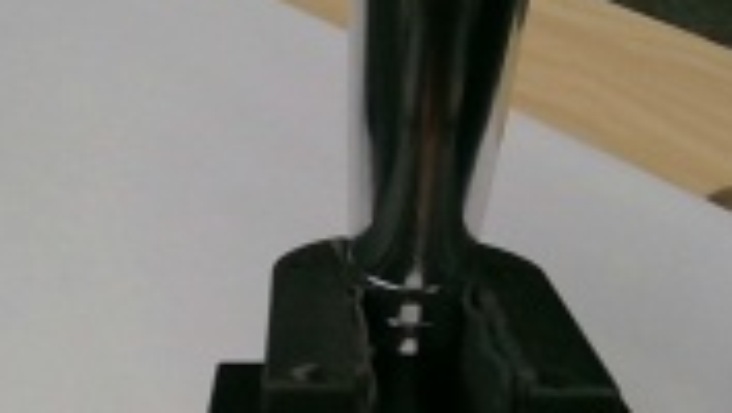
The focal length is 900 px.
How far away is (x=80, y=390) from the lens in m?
0.280

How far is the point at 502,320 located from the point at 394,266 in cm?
1.2

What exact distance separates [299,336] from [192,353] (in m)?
0.214

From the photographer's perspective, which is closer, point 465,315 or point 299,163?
point 465,315

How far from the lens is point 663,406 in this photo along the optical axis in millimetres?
266

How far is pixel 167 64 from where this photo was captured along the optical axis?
1.221ft

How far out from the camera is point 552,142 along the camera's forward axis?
0.332 meters

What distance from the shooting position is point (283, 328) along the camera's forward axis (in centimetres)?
8.2

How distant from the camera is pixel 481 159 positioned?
3.32 inches

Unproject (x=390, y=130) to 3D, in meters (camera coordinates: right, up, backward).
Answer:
(0.002, 0.007, -0.081)

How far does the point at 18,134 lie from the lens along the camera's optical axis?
35.6 cm

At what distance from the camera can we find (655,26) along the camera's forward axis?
39.9 centimetres

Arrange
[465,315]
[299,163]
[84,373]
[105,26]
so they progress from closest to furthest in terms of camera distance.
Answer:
[465,315]
[84,373]
[299,163]
[105,26]

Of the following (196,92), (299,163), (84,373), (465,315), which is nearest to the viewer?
(465,315)

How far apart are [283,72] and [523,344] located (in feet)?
0.967

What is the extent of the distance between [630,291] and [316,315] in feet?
0.743

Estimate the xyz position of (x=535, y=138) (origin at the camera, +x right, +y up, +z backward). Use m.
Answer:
(0.061, 0.024, -0.334)

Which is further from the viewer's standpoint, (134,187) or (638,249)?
(134,187)

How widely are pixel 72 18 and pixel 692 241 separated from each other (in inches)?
10.75

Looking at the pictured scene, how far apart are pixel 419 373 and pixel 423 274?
10 mm

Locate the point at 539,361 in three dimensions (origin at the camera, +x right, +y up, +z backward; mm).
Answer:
(14, -13, -76)

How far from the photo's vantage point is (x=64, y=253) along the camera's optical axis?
1.033 feet

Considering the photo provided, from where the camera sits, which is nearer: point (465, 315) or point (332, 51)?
point (465, 315)
